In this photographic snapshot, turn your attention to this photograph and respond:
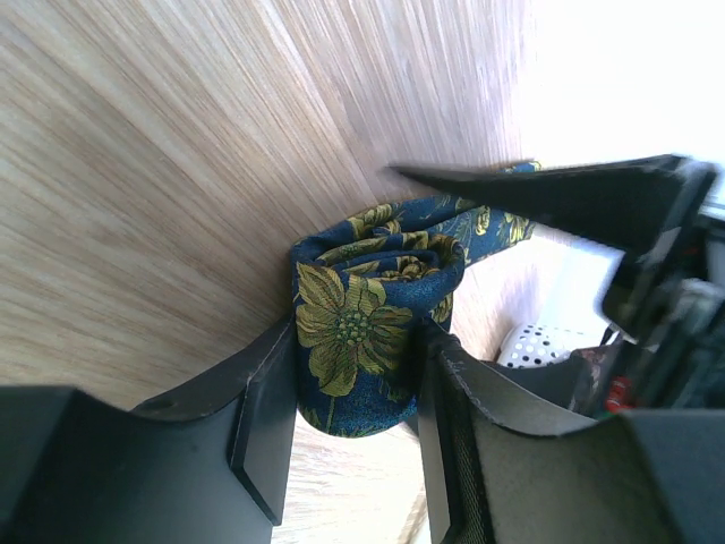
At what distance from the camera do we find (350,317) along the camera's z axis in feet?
0.413

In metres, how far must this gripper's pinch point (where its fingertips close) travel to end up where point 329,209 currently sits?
0.040

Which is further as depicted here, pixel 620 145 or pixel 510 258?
pixel 620 145

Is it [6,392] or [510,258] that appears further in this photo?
[510,258]

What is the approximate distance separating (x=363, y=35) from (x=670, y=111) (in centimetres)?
61.0

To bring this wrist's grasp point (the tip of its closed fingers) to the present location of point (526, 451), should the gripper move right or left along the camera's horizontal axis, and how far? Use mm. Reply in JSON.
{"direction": "right", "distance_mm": 23}

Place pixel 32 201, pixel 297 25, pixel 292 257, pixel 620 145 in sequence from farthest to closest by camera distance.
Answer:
pixel 620 145 > pixel 292 257 > pixel 297 25 > pixel 32 201

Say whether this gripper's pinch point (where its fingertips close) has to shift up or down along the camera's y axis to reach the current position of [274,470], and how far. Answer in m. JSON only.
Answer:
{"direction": "down", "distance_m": 0.031}

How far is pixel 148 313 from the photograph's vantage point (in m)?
0.106

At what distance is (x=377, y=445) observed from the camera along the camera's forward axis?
26.7 cm

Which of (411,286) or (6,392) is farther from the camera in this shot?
(411,286)

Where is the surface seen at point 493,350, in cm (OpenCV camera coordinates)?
(13.4, 8.2, 46.2)

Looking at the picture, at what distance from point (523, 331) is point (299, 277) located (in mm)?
416

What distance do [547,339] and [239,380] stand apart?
447 millimetres

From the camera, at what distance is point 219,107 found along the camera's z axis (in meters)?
0.103

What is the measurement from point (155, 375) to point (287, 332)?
0.035 metres

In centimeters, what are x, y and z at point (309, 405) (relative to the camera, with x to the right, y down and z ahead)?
(-1.6, 4.0, 13.3)

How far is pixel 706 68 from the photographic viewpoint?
50.7 centimetres

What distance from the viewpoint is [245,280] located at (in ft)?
0.423

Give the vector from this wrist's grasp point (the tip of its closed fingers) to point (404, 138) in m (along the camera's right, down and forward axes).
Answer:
(0.019, -0.071, 0.028)

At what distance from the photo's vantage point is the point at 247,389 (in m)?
0.084

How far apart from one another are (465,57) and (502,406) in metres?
0.170

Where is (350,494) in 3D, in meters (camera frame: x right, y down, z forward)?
(-0.008, 0.129, 0.255)

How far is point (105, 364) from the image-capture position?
10.0 centimetres

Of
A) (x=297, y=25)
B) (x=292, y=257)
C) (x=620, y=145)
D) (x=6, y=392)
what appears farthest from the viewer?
(x=620, y=145)

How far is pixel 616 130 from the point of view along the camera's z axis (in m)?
0.642

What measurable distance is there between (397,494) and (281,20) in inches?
13.01
